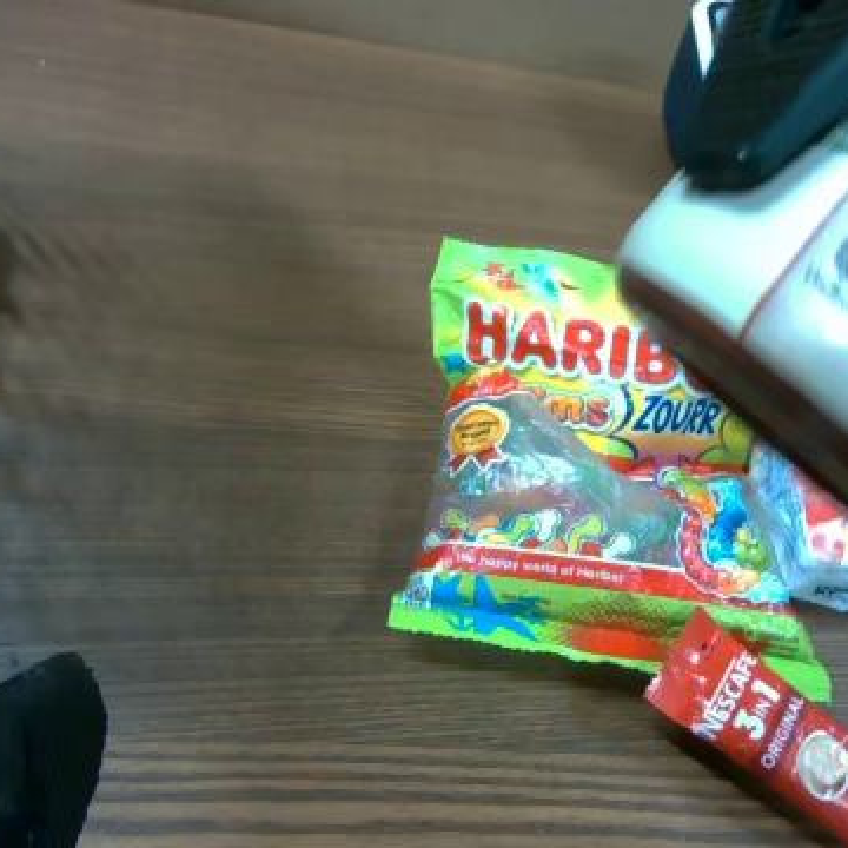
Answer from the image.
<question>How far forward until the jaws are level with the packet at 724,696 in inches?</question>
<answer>3.8</answer>
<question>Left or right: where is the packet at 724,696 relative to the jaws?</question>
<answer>right</answer>
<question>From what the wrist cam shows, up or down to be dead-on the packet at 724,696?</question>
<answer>down</answer>
